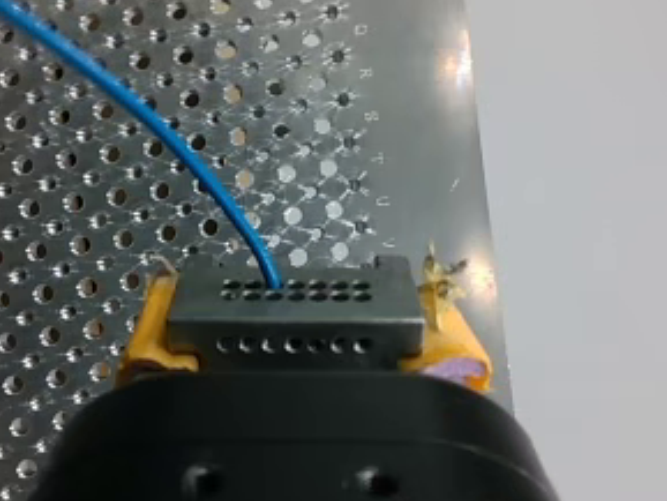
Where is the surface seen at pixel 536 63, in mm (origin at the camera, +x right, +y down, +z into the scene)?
(102, -94, 361)

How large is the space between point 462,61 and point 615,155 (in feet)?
0.30

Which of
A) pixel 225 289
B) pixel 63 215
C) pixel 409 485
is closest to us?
pixel 409 485

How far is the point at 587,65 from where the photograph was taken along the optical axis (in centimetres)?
36.3

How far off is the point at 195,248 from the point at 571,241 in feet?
0.62

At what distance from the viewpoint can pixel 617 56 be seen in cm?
36.4

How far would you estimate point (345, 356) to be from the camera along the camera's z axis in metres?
0.12

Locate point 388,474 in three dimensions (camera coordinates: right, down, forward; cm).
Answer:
(0.6, 2.4, 7.5)

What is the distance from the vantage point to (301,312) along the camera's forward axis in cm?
11.6

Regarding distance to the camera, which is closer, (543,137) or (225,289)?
(225,289)

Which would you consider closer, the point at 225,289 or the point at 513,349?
the point at 225,289

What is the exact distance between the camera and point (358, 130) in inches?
13.33

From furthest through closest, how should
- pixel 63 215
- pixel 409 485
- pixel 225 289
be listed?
pixel 63 215 → pixel 225 289 → pixel 409 485

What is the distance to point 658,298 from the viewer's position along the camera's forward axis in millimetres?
367

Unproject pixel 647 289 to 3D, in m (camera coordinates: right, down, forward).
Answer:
(0.161, 0.020, 0.366)

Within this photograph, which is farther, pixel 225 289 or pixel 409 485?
pixel 225 289

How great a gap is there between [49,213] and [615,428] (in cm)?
30.3

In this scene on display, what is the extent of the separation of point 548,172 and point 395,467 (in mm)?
310

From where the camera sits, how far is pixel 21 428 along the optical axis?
1.085 feet

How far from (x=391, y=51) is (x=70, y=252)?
18.2cm

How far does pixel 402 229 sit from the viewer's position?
34.3cm

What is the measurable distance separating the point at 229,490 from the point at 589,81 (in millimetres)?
341

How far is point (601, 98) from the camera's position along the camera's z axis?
0.36 meters
